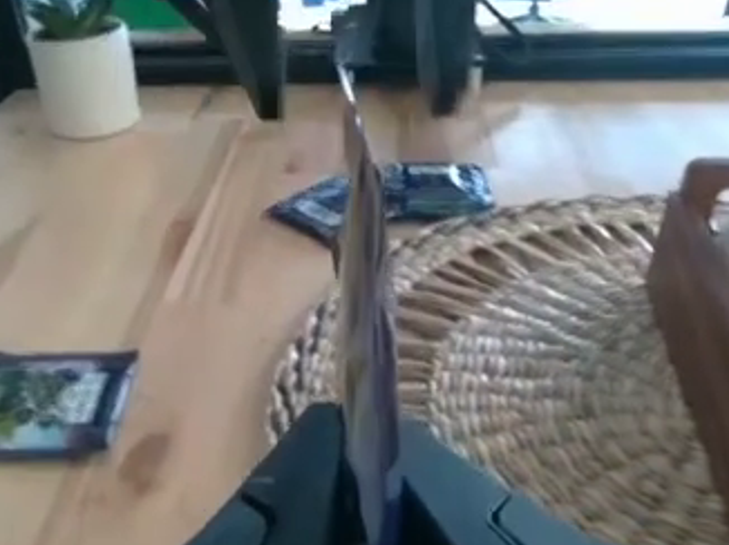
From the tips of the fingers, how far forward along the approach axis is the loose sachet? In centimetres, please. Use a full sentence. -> Ignoring sideways offset, the loose sachet is ahead of the fingertips along the approach axis by 18.2 cm.
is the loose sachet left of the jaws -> Yes
